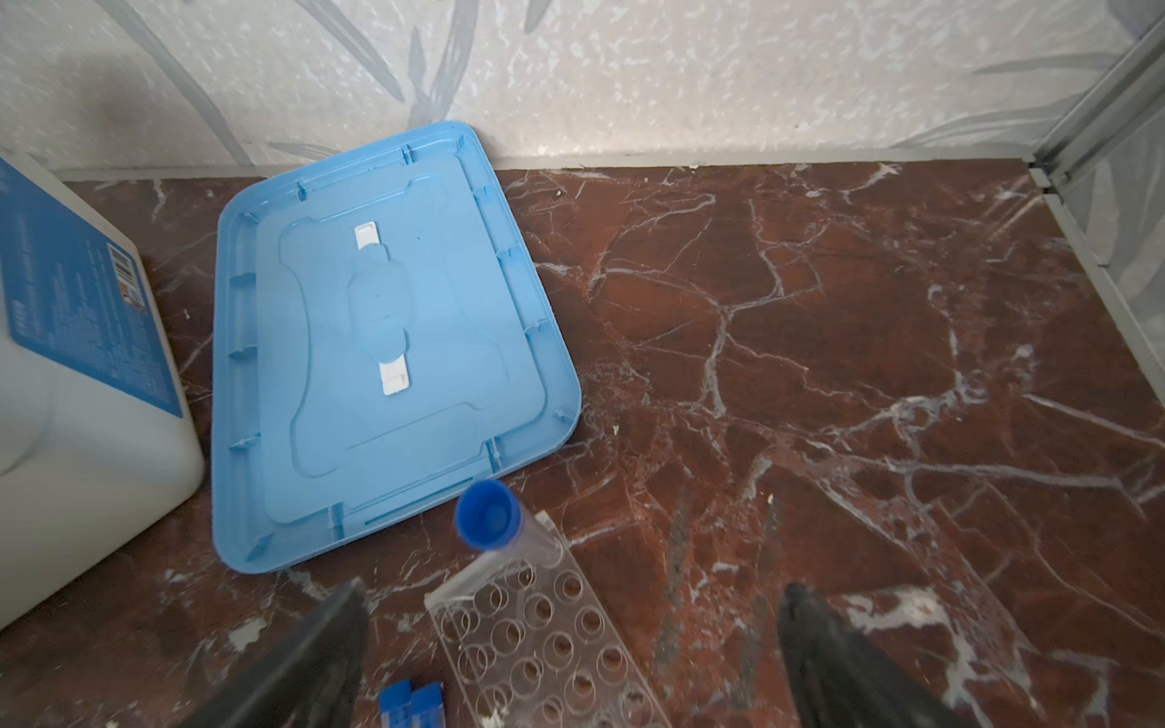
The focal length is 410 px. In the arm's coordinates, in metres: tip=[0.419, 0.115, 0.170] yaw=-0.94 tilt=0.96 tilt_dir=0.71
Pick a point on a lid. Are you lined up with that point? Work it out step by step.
Lid: pixel (398, 380)
Going straight down, the gripper lands at: (593, 600)
Error right in the picture ≈ -0.137 m
Error up in the picture ≈ 0.133 m
Picture right, in the arm's axes = (cos(yaw), sin(yaw)) = (cos(-0.94), sin(-0.94)) = (0.590, -0.808)
Picture up, in the arm's axes = (-sin(yaw), cos(yaw)) = (0.808, 0.590)
Move = error right × picture right + error up × picture up = -0.137 × (0.590, -0.808) + 0.133 × (0.808, 0.590) = (0.027, 0.189) m
Target = tip + move = (0.419, 0.115) + (0.027, 0.189) = (0.446, 0.304) m
Distance to move = √(0.027² + 0.189²) = 0.191 m
Lined up (within 0.02 m)? 0.191 ≥ 0.02, so no
